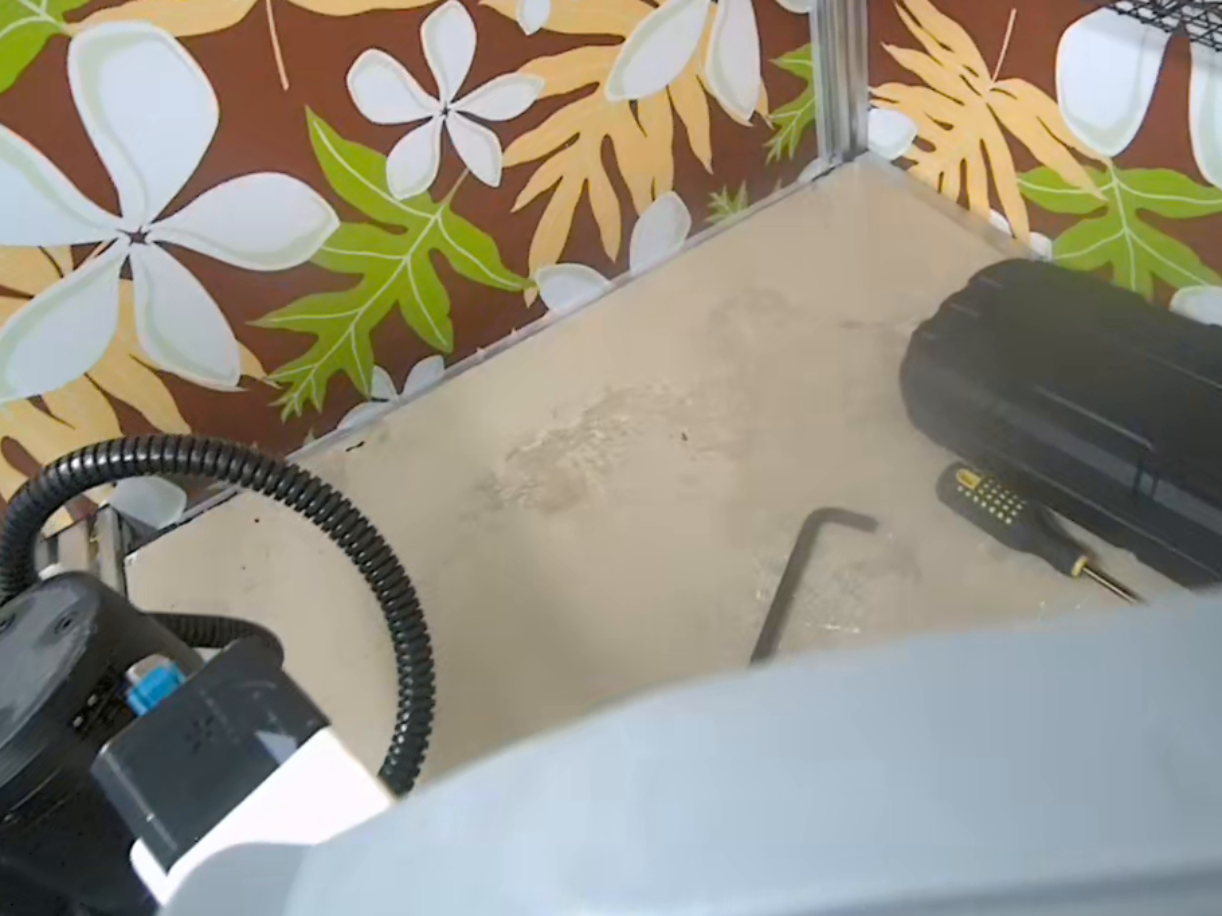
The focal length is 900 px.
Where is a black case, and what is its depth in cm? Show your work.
Pixel: (1144, 418)
Endpoints: (1084, 527), (1180, 317)
Apparent size = sqrt((1180 - 1084)**2 + (527 - 317)**2) = 231 px
Actual size ~ 14.2 cm
Distance = focal length * actual size / apparent size = 900 * 14.2 / 231 = 55.3 cm
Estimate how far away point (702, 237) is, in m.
0.91
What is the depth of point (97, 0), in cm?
54.7
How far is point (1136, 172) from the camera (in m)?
0.64
